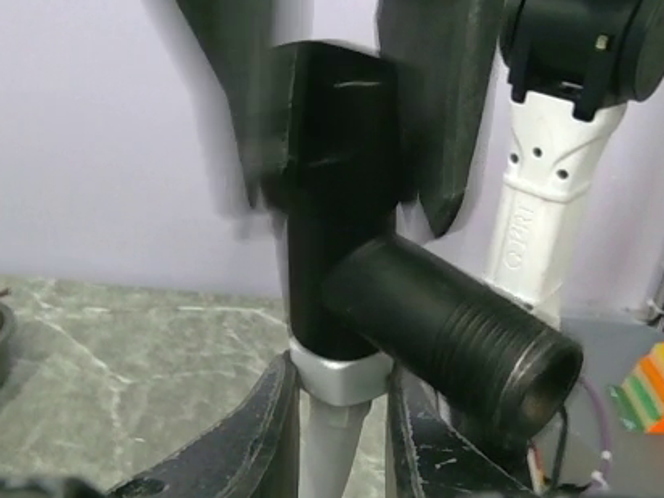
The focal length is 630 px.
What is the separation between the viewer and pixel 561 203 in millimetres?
410

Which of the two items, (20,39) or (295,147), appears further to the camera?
(20,39)

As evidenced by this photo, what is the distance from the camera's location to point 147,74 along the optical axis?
0.746 m

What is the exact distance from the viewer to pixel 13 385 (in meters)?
0.645

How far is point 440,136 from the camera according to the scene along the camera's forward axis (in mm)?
108

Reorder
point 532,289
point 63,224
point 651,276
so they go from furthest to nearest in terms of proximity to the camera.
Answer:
point 63,224 > point 651,276 > point 532,289

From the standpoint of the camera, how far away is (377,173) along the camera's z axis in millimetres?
110

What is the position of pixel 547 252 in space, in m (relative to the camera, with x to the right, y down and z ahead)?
(0.148, 0.002, 0.425)

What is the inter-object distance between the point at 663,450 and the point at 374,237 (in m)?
0.604

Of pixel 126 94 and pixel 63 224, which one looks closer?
pixel 126 94

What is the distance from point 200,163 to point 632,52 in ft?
1.780

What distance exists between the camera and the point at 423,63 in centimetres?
11.9

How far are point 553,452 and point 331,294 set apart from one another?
0.552 metres

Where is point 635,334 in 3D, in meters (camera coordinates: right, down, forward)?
(0.381, 0.106, 0.758)

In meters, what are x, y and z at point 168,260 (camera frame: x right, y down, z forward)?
(-0.215, 0.016, 0.854)

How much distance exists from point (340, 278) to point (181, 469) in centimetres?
4.4

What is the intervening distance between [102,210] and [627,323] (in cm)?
68.8

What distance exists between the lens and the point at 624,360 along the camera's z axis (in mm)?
712

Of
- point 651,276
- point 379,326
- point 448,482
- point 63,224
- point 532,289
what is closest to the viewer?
point 448,482

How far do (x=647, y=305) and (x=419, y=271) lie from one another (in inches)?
31.32

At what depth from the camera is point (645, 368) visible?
0.634 m

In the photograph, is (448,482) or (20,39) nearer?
(448,482)

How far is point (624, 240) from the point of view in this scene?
781 mm
